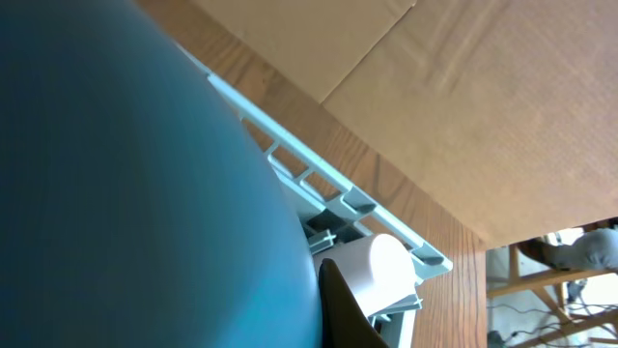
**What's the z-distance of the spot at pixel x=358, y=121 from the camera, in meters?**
Approx. 0.475 metres.

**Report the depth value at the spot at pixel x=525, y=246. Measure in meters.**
Approx. 1.696 metres.

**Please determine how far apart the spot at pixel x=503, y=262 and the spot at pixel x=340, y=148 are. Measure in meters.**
Approx. 1.668 metres.

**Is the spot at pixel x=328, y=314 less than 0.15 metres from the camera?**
Yes.

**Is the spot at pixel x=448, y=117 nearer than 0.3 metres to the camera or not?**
No.

